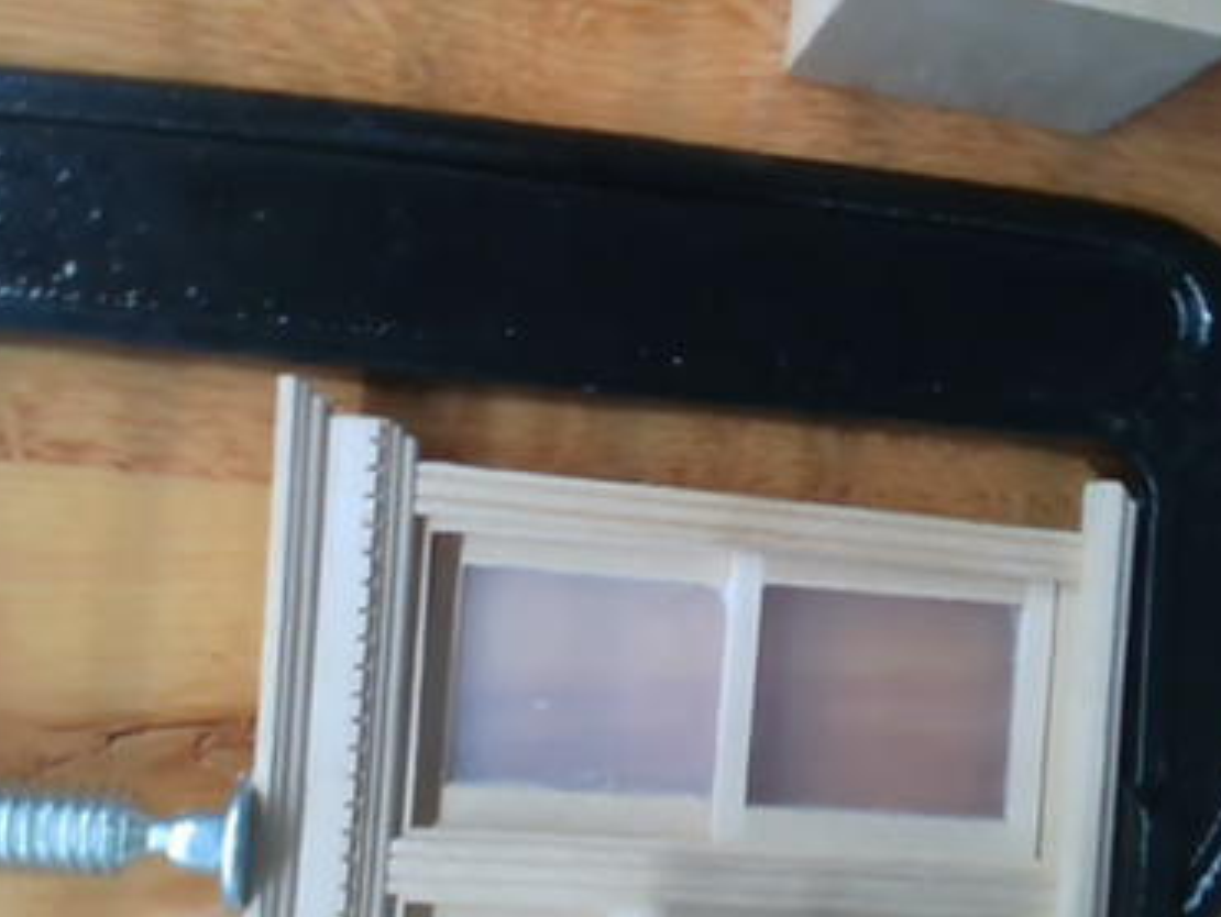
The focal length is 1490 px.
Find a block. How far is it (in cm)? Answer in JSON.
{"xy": [1041, 61], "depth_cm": 24.4}
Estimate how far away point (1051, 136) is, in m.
0.277
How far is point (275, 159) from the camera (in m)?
0.248
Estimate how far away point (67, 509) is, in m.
0.256
